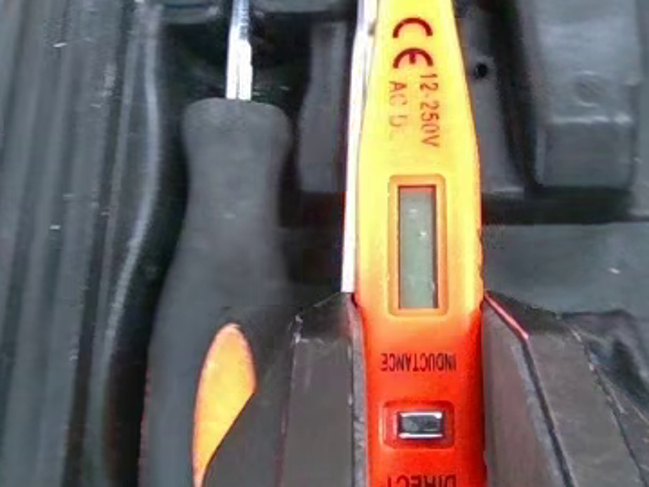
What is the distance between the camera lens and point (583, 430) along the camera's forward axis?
66mm

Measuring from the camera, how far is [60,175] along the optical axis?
0.370 ft

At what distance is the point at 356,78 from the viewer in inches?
4.76

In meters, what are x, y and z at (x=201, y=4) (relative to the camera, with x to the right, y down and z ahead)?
(-0.021, -0.042, 0.127)

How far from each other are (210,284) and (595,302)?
0.064 m

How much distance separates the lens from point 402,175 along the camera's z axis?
95 millimetres

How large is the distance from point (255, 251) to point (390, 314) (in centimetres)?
2.8

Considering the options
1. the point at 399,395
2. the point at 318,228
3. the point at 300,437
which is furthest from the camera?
the point at 318,228

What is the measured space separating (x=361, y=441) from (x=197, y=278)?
0.049m

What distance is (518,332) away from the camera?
0.273 feet

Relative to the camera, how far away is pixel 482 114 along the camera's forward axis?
12.3 cm

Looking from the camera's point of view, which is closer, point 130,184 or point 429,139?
point 429,139

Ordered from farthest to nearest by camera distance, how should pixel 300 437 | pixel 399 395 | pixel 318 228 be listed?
1. pixel 318 228
2. pixel 399 395
3. pixel 300 437

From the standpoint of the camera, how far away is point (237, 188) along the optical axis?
0.114 metres

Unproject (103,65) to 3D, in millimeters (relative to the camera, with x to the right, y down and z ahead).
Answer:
(-36, -29, 119)

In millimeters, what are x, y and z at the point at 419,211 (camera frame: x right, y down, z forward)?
(12, -4, 93)

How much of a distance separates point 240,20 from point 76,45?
28mm

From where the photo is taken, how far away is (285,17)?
0.412ft

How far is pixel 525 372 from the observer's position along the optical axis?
7.5cm

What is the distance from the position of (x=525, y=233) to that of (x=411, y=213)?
3.9 cm

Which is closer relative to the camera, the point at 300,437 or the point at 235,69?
the point at 300,437

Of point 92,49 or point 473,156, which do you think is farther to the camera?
point 92,49
